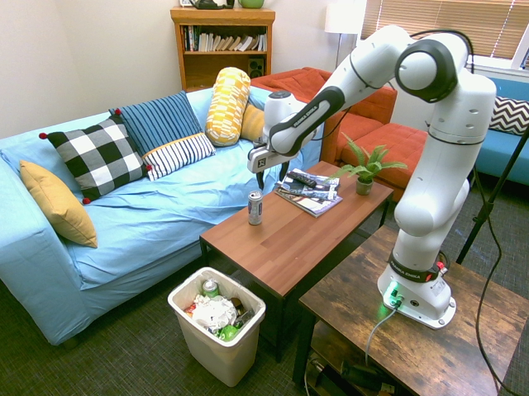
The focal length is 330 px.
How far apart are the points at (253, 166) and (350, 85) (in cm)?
41.4
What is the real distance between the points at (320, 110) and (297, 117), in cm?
6.4
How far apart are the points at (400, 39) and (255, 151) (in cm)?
51.6
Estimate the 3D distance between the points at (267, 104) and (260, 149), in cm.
15.4
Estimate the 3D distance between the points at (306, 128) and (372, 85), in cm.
18.8
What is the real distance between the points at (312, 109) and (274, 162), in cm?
32.5
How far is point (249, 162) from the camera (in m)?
1.08
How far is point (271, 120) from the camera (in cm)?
99.0
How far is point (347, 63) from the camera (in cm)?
76.9
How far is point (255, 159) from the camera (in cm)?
106.0
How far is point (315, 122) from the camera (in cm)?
83.5
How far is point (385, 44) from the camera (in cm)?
69.2
